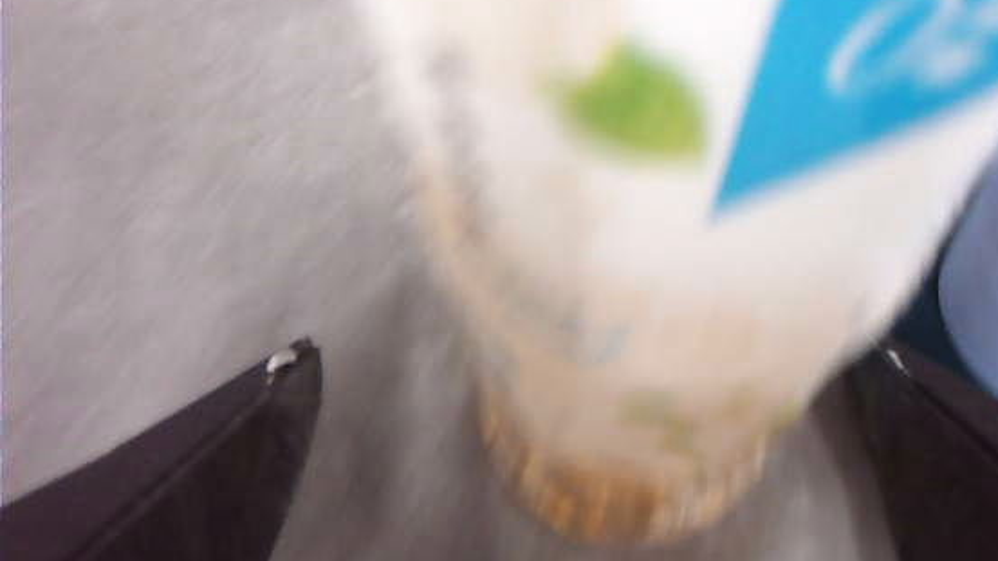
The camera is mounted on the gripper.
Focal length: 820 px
The planar move that aligns the end effector with the bottle at (632, 181) is 0.3 centimeters right and 4.5 centimeters up.
Looking through the camera, the bottle at (632, 181) is about 7.0 centimeters away.
